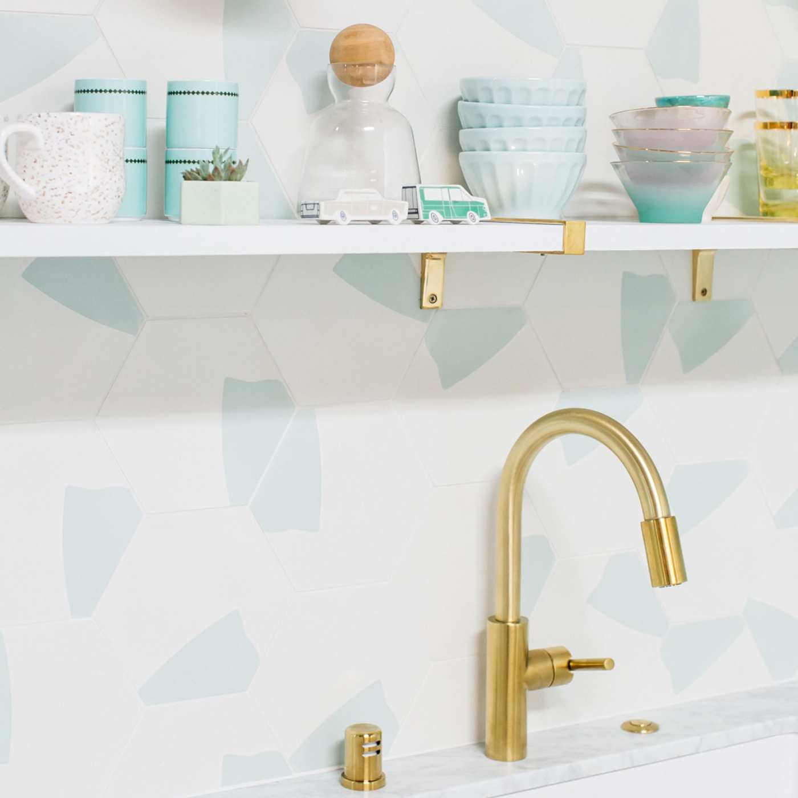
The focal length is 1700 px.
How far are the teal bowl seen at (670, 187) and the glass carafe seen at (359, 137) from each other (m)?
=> approx. 0.36 m
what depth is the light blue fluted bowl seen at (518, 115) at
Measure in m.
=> approx. 1.90 m
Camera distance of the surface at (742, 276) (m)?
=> approx. 2.22 m
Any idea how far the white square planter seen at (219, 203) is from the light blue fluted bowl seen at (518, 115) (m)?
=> approx. 0.39 m
